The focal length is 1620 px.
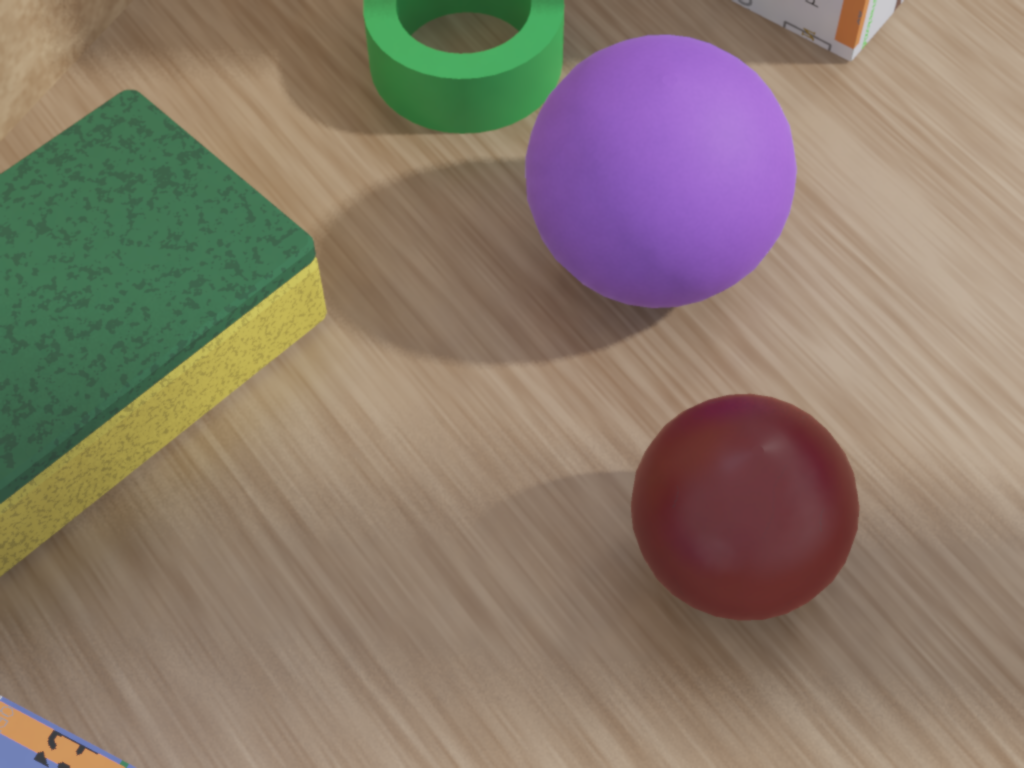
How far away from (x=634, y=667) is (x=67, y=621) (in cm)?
11.2

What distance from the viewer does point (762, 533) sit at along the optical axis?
0.286 meters

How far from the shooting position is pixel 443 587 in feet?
1.057

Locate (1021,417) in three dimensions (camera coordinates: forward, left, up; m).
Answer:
(0.342, -0.108, -0.007)

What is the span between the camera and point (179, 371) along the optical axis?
0.325 m

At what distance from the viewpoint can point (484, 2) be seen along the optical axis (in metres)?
0.401

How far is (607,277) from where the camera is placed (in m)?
0.329

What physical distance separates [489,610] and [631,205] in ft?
0.277

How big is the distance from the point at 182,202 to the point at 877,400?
0.153 meters

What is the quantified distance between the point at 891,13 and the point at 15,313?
223mm

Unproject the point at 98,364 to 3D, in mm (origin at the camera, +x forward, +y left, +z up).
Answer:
(317, 81, 4)

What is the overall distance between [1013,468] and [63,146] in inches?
8.33

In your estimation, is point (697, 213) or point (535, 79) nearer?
point (697, 213)

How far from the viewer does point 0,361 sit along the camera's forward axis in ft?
1.042

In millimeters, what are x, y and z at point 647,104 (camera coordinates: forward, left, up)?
(315, -26, 54)

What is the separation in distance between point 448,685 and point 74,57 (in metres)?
0.188

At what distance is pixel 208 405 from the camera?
0.340 meters

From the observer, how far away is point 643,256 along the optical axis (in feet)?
1.054

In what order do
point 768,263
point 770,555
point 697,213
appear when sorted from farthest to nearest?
point 768,263, point 697,213, point 770,555

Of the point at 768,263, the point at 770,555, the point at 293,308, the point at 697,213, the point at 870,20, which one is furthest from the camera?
the point at 870,20

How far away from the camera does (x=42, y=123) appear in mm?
387

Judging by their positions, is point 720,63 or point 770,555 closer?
point 770,555

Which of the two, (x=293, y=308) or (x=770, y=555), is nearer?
(x=770, y=555)
